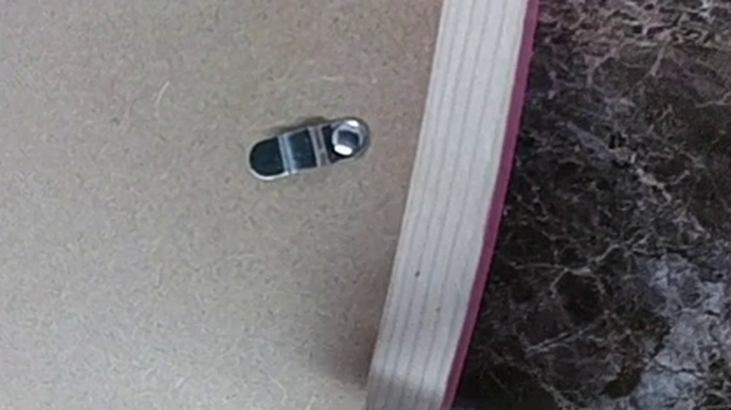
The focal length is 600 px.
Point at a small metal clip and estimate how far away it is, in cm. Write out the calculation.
Location: (316, 146)
Endpoints: (248, 164), (367, 131)
Size in pixels = √((367 - 248)² + (164 - 131)²) = 123 px
Physical size ≈ 2.6 cm
Distance = focal length · physical size / size in pixels = 600 · 2.6 / 123 = 12.7 cm
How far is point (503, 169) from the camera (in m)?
0.102
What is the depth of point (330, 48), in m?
0.118
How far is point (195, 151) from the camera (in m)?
0.131
